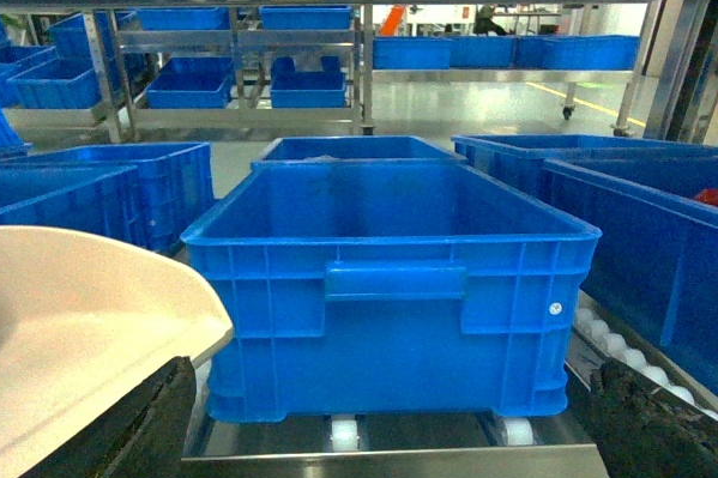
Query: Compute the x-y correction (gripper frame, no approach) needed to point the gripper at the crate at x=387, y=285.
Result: 0.017 meters right and 0.111 meters down.
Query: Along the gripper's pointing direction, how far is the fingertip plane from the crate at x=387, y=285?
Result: Roughly 0.217 meters.
